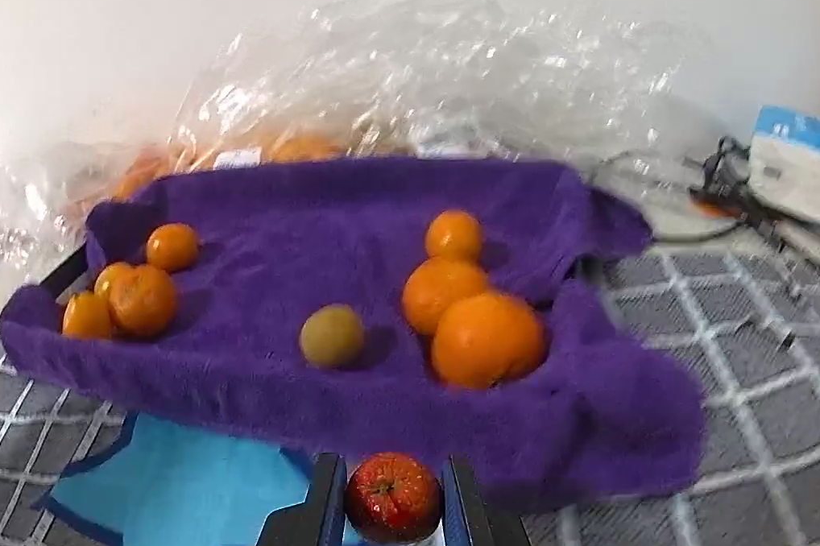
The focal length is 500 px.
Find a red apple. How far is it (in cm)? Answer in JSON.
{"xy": [391, 498], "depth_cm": 10.5}
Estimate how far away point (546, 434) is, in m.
0.149
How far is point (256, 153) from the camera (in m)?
0.381
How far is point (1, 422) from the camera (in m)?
0.228
